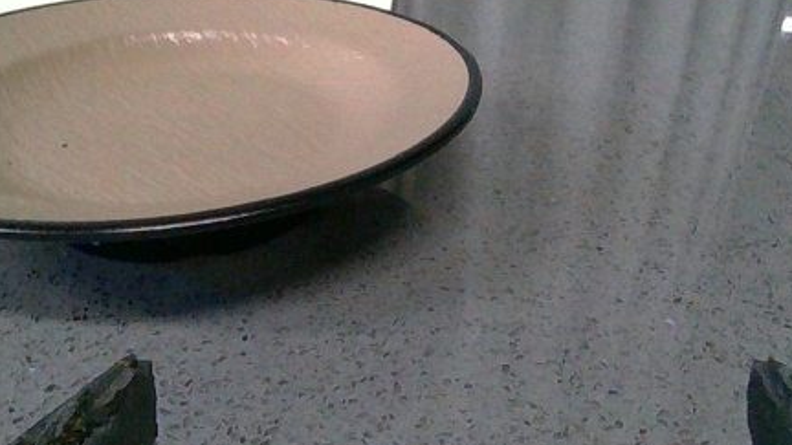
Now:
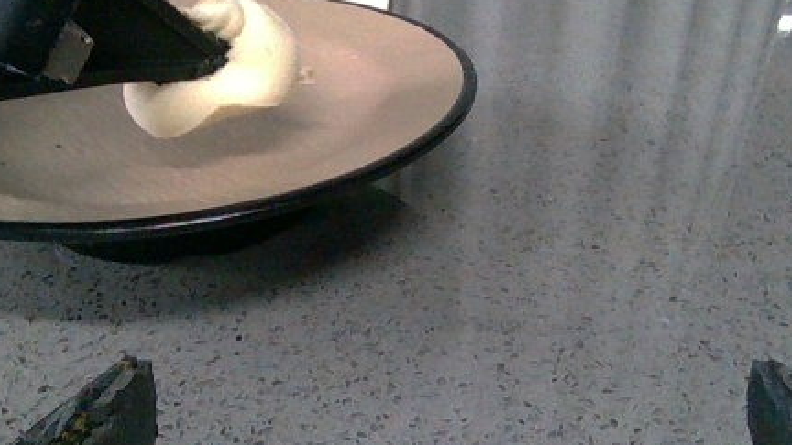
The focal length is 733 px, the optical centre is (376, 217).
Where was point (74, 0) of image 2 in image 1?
moved
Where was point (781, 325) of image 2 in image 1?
[786, 327]
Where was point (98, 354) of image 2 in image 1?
[104, 354]
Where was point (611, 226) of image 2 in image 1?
[615, 227]
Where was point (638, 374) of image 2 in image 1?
[643, 376]
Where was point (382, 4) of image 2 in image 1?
[385, 4]
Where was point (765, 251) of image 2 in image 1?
[769, 253]
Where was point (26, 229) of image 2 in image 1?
[34, 229]
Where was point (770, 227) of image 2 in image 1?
[775, 230]
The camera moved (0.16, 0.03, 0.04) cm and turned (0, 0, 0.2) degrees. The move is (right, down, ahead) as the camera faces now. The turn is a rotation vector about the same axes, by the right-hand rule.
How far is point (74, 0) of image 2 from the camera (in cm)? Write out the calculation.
In image 1: it moved, so can't triangulate
Depth by eye ≈ 16.5 cm
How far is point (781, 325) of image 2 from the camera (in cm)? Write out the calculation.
In image 1: (786, 327)
Lens distortion: small
With the camera's turn undone = (786, 327) rotated by (0, 0, -0.2) degrees = (786, 326)
Disparity in x = 786 - 781 = 5 px, too small to triangulate
Depth by eye ≈ 22.1 cm
